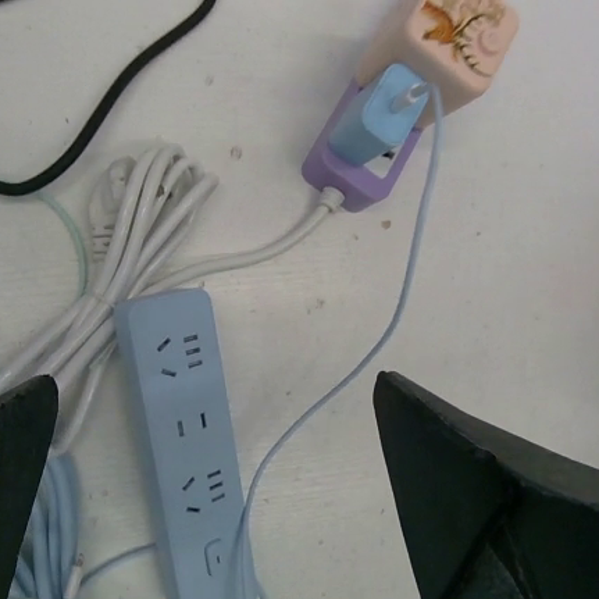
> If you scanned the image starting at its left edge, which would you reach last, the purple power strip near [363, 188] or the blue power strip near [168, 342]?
the purple power strip
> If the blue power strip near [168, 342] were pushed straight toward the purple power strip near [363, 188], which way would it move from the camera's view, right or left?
right
